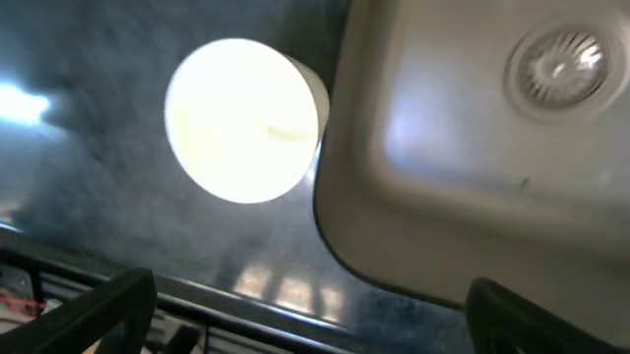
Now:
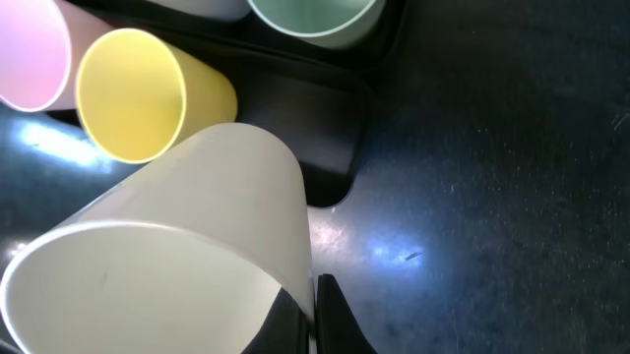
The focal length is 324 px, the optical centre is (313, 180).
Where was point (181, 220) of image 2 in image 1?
moved
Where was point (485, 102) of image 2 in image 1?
out of view
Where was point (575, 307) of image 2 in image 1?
out of view
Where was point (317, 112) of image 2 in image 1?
out of view
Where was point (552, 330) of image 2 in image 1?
out of view
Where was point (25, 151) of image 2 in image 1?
out of view
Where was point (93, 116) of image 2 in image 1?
out of view
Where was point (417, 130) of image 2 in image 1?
out of view
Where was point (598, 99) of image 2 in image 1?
out of view
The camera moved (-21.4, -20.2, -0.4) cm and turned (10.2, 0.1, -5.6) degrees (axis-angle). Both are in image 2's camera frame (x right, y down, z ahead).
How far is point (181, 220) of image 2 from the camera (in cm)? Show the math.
Same point in image 1: it moved, so can't triangulate
Estimated depth ≈ 7.1 cm
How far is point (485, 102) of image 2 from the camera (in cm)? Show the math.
Same point in image 1: out of view, so can't triangulate
Estimated depth ≈ 20.6 cm
